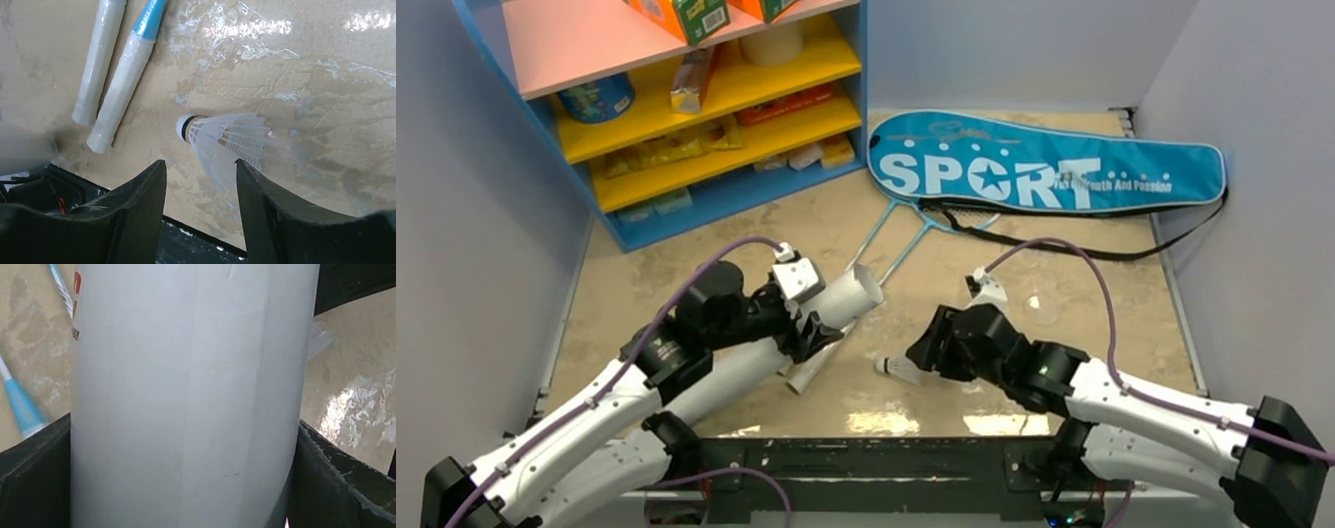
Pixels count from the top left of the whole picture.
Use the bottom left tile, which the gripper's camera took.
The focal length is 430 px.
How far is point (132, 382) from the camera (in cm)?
9.0
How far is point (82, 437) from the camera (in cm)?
10.2
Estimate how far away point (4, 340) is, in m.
0.34
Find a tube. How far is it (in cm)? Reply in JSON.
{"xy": [189, 305], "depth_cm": 8.6}
